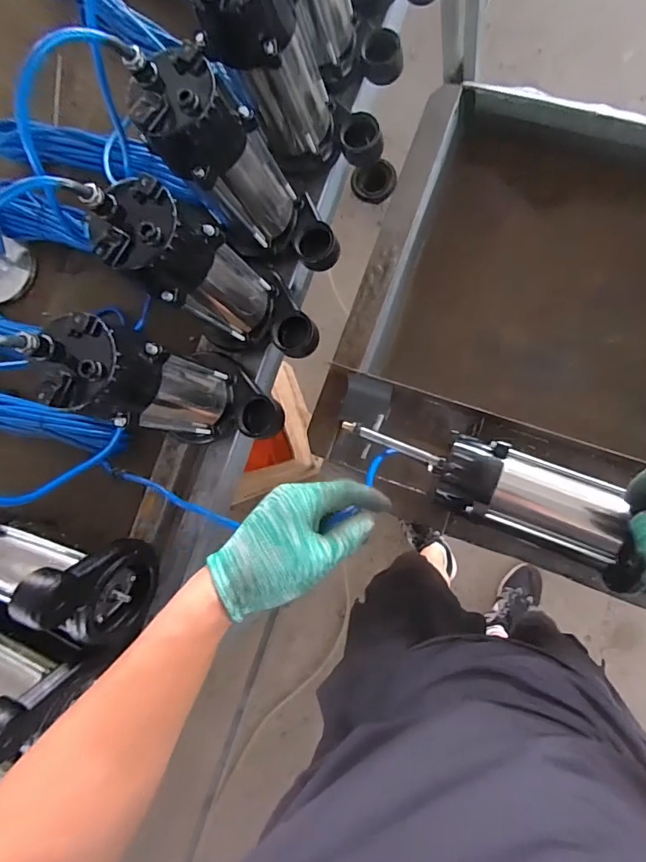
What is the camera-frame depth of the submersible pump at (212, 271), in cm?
51.3
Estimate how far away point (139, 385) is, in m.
0.46
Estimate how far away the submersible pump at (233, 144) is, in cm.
52.5
